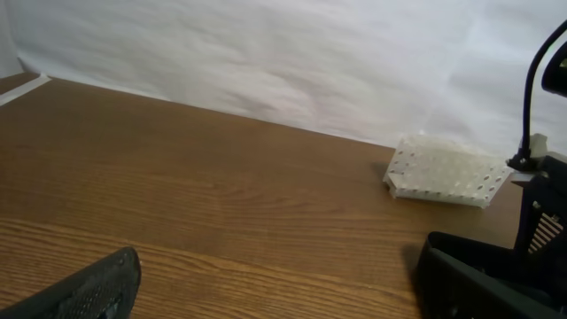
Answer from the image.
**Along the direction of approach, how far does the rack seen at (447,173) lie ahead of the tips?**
Approx. 34.2 centimetres

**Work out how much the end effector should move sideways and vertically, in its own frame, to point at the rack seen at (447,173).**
24.9 centimetres to the right, 14.7 centimetres down

